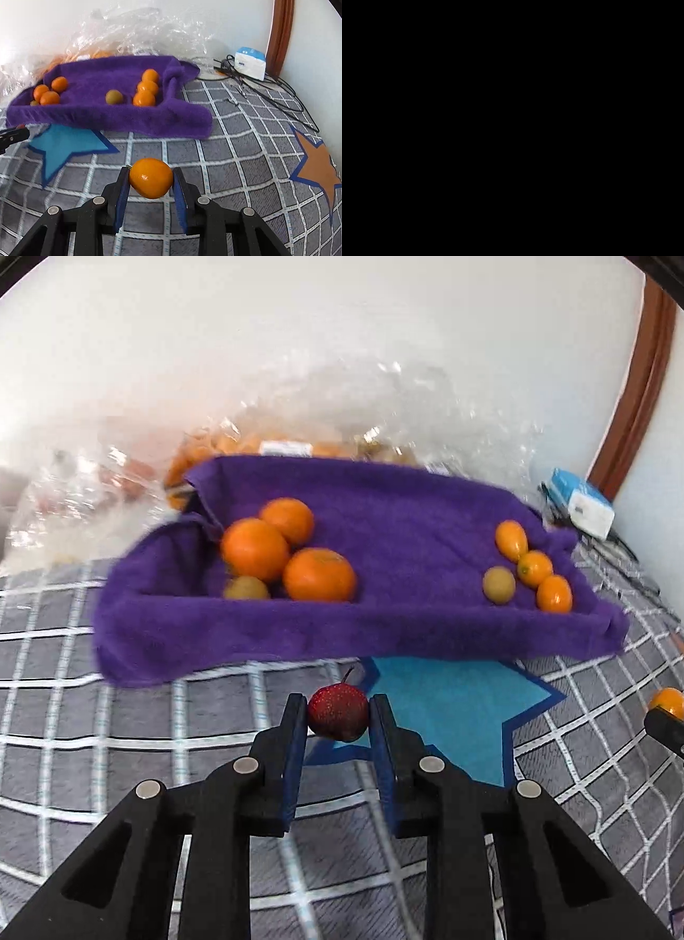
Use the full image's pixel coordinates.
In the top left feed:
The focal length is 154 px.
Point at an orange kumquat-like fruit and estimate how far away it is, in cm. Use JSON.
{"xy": [151, 181], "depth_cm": 10.2}
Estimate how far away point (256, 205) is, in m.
0.117
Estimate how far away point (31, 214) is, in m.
0.120
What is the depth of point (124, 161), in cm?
17.4
